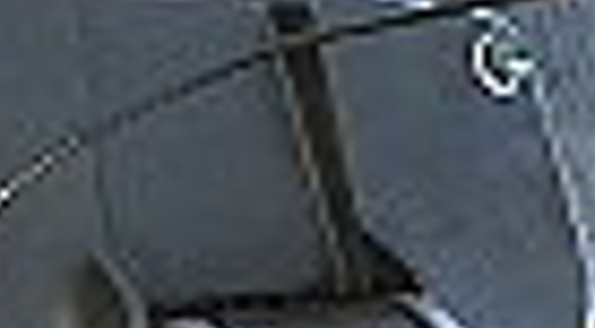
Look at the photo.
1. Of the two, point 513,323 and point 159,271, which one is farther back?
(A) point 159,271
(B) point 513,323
B
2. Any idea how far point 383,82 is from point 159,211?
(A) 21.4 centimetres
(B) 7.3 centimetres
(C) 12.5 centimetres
A
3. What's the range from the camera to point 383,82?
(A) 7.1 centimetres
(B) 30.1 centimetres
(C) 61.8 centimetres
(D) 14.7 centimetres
C
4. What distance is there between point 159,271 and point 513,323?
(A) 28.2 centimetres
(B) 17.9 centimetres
A
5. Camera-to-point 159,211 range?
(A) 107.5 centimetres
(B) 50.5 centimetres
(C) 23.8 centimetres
B
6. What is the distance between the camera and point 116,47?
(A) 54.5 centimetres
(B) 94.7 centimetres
A
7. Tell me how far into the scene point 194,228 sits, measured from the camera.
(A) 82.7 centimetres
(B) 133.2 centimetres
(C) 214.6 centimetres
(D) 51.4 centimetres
D
